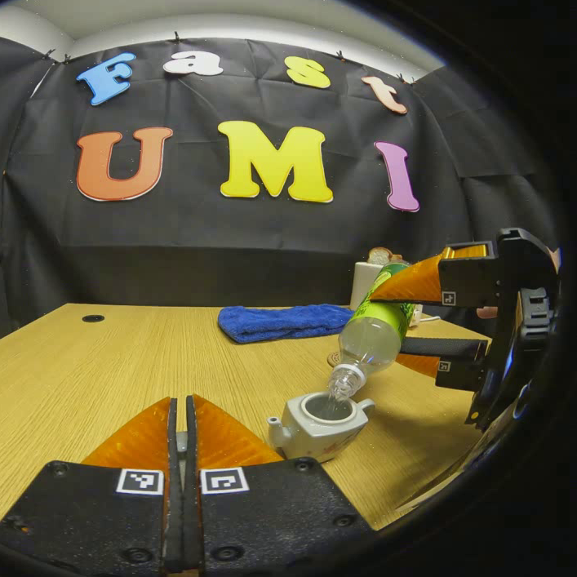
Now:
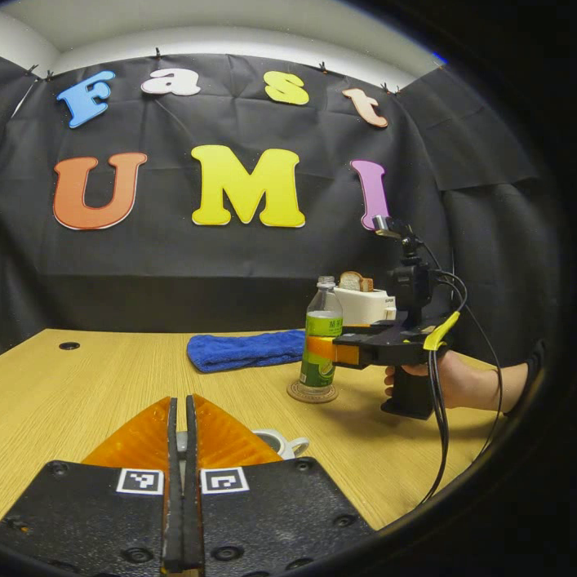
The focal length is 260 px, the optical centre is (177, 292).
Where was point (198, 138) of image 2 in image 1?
[224, 114]
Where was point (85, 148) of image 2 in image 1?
[108, 124]
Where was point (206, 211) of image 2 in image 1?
[234, 184]
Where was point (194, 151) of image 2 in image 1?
[221, 126]
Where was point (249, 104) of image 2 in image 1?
[272, 85]
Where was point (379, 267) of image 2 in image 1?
[406, 244]
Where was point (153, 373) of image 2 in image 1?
[186, 343]
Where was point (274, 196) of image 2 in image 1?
[302, 171]
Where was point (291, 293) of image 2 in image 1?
[322, 267]
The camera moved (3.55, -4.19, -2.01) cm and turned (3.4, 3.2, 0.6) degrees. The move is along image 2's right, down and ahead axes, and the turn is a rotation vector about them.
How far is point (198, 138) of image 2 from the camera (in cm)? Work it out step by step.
In image 1: (224, 114)
Lens distortion: too large to triangulate
Depth ≈ 65.8 cm
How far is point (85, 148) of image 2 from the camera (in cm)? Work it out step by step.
In image 1: (108, 124)
Lens distortion: too large to triangulate
Depth ≈ 68.7 cm
